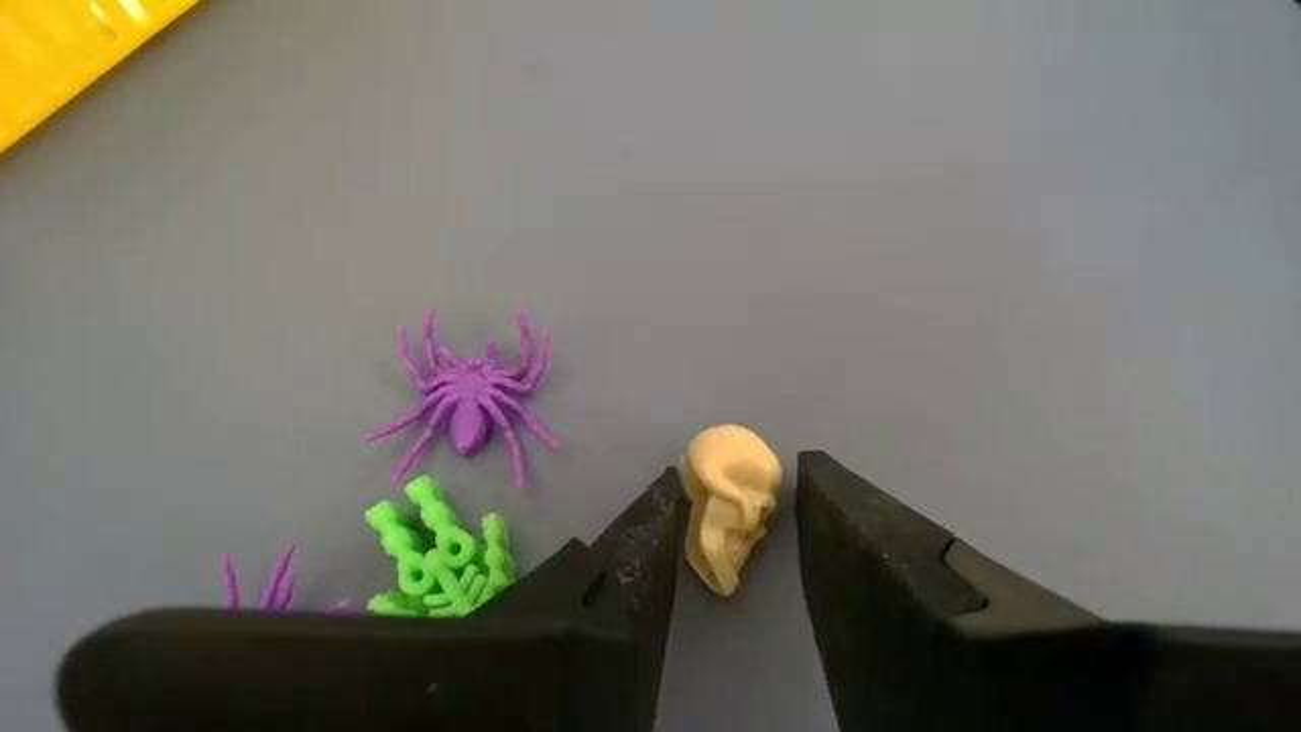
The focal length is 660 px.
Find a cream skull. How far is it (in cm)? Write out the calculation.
Position in the image: (728, 464)
Opposite edges: (732, 425), (732, 592)
Size in the image = 592 - 425 = 167 px
True size ~ 2.5 cm
Distance from the camera = focal length * true size / size in the image = 660 * 2.5 / 167 = 9.9 cm
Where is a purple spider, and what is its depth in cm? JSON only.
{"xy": [472, 389], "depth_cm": 10.9}
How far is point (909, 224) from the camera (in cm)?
13.1
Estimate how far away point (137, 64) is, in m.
0.136
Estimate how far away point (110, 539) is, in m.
0.100
